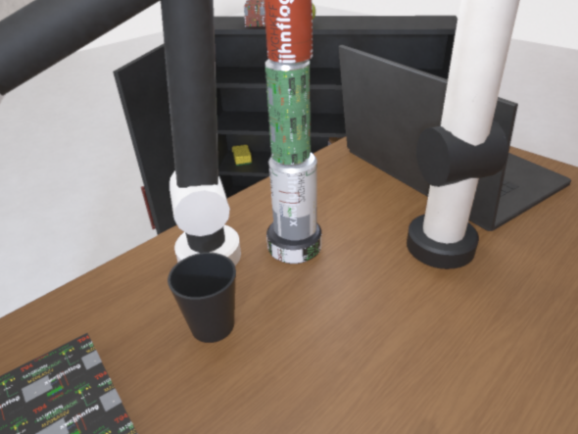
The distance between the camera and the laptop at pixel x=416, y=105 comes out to 71.4 cm.
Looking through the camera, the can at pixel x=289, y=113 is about 54.8 cm away.
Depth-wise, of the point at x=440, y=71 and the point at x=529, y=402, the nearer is the point at x=529, y=402.
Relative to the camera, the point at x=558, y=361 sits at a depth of 52.0 cm.
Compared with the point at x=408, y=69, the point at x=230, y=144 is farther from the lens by 115.3 cm.
